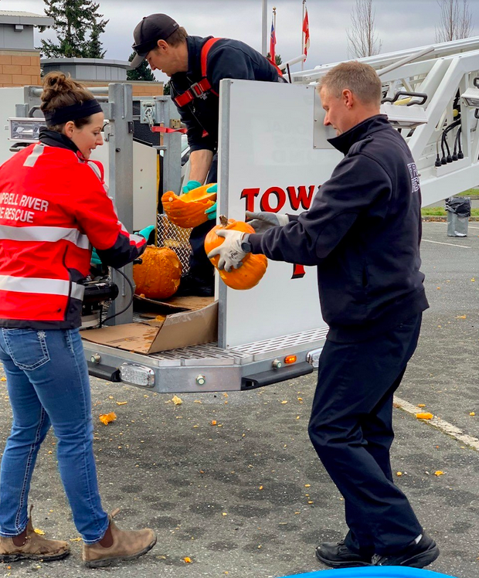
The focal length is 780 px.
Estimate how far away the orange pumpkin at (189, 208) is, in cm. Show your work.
Endpoints: (161, 201), (216, 201)
Actual span ≈ 32.2 cm
Apparent span = 216 − 161 = 55 px
Distance = focal length × actual span ÷ apparent span = 780 × 32.2 ÷ 55 = 456.7 cm
